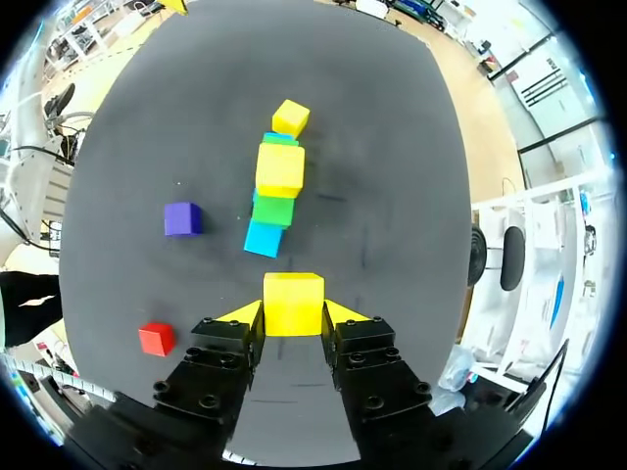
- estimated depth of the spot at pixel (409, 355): 22.5 cm
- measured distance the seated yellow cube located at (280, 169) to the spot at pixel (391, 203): 16.6 cm
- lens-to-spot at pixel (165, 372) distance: 17.6 cm
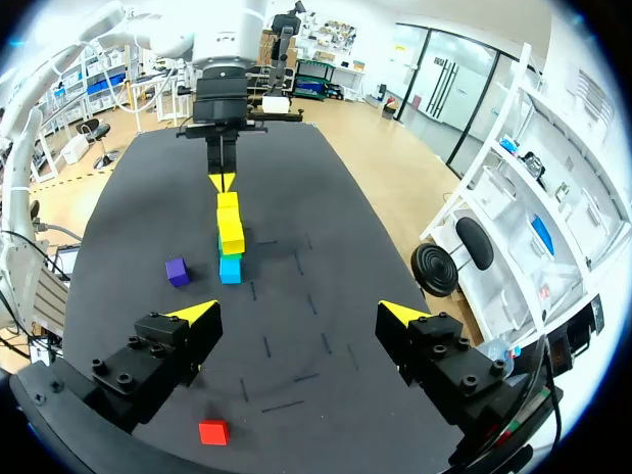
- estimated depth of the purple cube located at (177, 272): 26.7 cm
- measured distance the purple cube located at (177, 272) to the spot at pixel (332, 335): 24.8 cm
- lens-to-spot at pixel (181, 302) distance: 26.9 cm
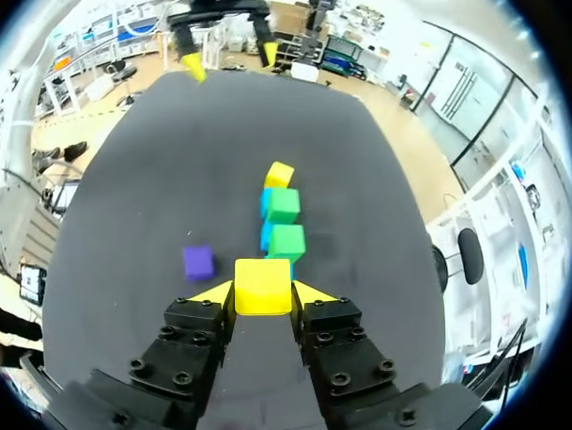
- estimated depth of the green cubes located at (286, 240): 19.1 cm
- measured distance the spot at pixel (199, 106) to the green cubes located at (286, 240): 36.0 cm
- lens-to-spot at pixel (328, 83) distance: 202.7 cm
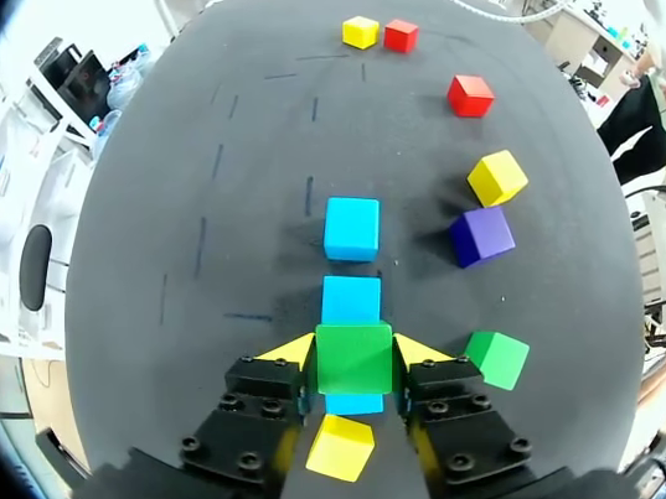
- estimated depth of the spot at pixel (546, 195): 17.2 cm
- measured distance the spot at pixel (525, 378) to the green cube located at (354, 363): 14.6 cm
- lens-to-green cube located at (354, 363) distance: 9.4 cm
